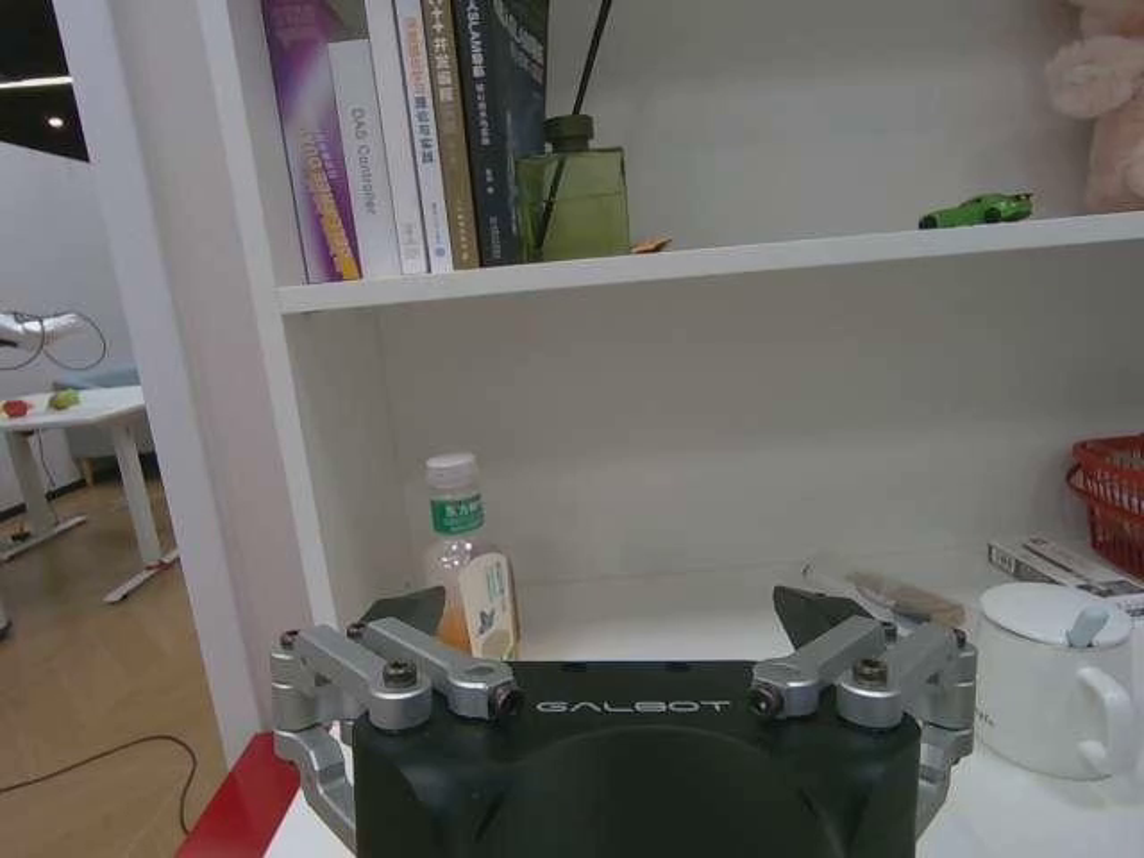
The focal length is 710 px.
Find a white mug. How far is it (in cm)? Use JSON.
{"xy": [1055, 674], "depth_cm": 42.8}
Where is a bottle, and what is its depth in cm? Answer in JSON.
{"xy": [469, 574], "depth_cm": 54.6}
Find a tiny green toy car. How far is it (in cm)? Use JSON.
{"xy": [975, 211], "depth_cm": 55.2}
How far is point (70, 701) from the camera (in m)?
2.065
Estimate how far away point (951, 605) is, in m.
0.632
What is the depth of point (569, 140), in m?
0.575
